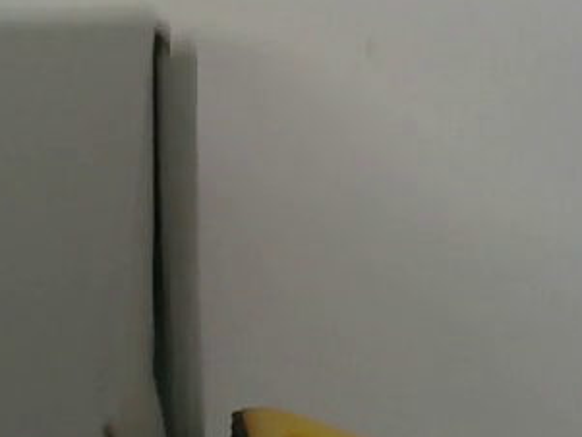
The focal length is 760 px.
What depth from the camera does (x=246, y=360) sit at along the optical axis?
0.147 metres

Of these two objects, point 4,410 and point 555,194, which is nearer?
point 4,410

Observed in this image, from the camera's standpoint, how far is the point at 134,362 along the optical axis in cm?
14.5

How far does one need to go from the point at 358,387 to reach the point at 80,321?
0.180 feet

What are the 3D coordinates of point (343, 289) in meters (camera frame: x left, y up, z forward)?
(-0.010, -0.014, 0.156)

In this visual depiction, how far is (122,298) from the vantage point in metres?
0.150

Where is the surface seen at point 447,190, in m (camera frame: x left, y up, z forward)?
(-0.033, 0.006, 0.169)

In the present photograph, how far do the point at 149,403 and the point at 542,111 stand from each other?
10.9 centimetres

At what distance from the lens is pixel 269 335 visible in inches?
5.91

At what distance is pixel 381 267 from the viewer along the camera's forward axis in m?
0.159

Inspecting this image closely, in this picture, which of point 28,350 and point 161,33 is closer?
point 28,350

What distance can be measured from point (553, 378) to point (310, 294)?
0.157ft

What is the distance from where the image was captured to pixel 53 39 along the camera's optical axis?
0.587 feet

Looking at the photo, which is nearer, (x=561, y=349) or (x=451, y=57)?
(x=561, y=349)

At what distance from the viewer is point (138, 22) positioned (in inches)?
7.13

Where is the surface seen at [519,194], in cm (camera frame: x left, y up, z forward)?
(-4.8, 0.5, 17.1)

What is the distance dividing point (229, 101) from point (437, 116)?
0.156ft

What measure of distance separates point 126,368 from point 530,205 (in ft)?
0.299

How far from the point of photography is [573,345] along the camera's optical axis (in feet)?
0.515

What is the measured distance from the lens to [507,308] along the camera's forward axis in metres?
0.159
